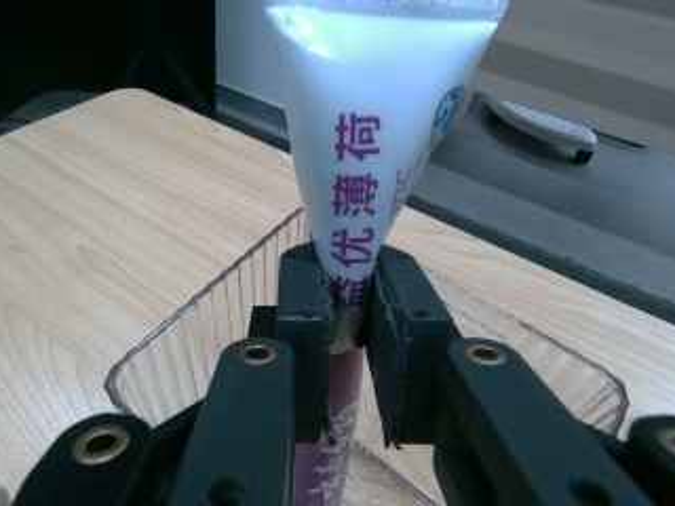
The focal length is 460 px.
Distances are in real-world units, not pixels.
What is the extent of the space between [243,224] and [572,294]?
0.230 metres

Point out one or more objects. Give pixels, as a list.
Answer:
- clear plastic container (205, 325)

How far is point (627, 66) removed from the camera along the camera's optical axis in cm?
102.5

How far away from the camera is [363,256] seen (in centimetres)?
8.9

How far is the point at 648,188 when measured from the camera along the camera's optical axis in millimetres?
1595

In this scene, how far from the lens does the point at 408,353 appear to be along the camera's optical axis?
0.251 ft

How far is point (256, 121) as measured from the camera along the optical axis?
154.9 centimetres

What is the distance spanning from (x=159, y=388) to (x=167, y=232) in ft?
0.636

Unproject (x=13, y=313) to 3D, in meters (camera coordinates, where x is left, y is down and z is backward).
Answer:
(0.183, 0.034, -0.244)

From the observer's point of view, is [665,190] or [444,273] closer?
[444,273]

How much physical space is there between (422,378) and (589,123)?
1.241 metres

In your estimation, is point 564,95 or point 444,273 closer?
point 444,273

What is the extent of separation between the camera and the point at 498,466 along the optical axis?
56 millimetres

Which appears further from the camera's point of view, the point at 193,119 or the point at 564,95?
the point at 564,95

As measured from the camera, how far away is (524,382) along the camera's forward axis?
0.066 meters

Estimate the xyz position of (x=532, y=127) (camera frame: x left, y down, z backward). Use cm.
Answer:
(-65.4, -42.4, -159.3)

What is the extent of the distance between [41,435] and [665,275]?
1.479m

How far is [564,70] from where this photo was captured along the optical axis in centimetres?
108.6
